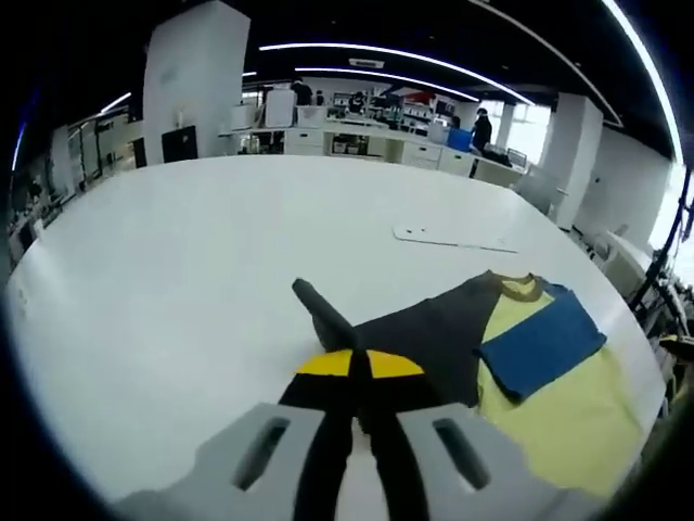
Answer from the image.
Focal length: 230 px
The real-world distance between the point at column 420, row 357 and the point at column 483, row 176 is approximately 310.5 centimeters.
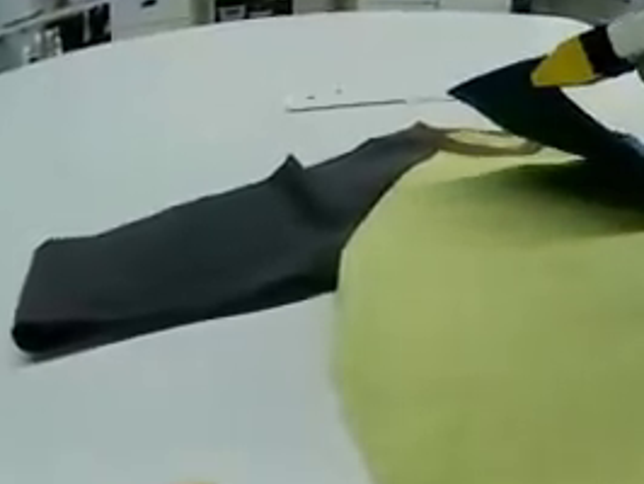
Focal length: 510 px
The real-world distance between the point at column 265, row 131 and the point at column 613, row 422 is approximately 39.3 centimeters.
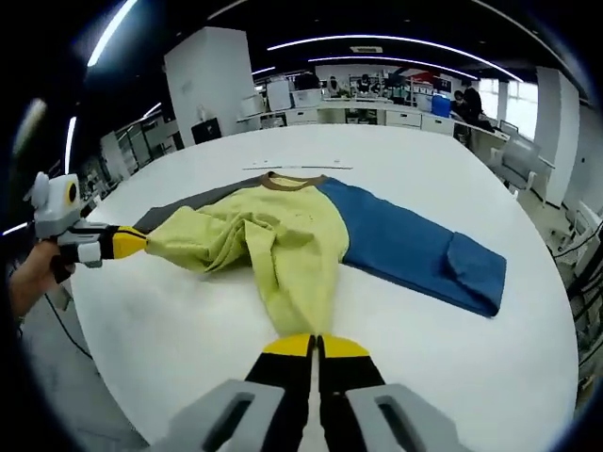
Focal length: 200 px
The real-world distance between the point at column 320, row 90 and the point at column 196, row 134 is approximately 169.4 centimeters.
